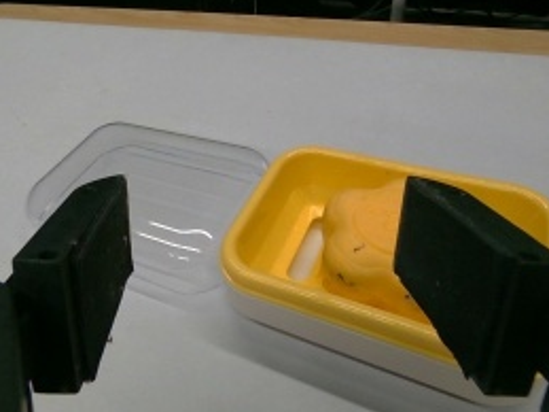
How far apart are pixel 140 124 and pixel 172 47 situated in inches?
4.97

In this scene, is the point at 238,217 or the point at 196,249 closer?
the point at 238,217

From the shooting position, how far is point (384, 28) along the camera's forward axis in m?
0.451

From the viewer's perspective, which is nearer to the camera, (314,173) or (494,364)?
(494,364)

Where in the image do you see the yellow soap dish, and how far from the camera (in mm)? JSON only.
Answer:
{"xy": [274, 215], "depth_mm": 232}

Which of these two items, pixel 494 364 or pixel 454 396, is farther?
pixel 454 396

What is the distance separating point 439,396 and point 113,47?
405 millimetres

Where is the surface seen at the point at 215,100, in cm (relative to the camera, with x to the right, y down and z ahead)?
(-4.6, -8.1, 35.1)

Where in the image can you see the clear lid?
(145, 207)

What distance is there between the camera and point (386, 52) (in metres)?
0.388

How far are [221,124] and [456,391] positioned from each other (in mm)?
223

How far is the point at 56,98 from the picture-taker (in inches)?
14.69

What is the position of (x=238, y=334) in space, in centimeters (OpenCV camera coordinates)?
(-1.7, 5.8, 20.9)

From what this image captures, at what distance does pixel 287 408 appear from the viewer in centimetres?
18.6

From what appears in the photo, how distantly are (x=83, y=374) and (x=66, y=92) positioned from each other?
36.2 cm

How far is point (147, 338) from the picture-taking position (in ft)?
0.687

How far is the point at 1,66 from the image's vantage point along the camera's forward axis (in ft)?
1.390

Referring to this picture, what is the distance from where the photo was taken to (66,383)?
70 millimetres

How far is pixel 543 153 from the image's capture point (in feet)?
0.934
